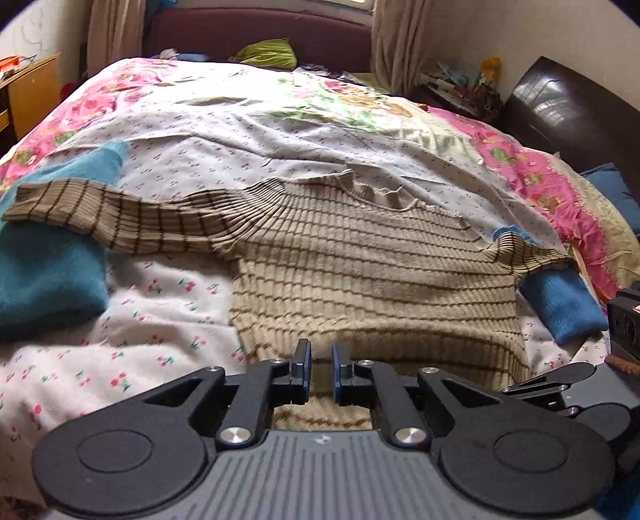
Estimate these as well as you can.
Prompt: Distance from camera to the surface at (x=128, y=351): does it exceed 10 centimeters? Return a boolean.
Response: True

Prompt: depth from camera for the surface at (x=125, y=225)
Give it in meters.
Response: I'd estimate 0.285 meters.

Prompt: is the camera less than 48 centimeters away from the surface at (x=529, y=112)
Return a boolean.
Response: False

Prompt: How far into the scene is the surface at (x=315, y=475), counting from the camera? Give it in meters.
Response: Looks like 0.049 meters.

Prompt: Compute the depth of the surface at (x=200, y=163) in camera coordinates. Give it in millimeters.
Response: Around 415 millimeters.

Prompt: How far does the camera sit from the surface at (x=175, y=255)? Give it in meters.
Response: Its depth is about 0.313 meters.

